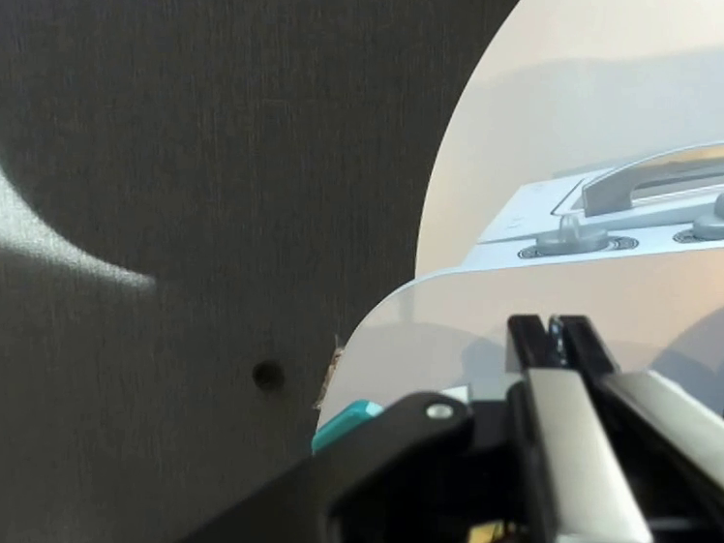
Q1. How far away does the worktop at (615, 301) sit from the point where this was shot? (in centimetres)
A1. About 29.2 cm.

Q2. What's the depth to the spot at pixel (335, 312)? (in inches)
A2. Looks like 63.0 in.

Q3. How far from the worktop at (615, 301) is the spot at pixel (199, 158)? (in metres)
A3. 1.418 m

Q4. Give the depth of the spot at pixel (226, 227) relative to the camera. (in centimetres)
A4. Its depth is about 162.8 cm.

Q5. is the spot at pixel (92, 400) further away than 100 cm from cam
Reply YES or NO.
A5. YES.

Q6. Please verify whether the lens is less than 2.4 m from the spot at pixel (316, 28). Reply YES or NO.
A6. YES.

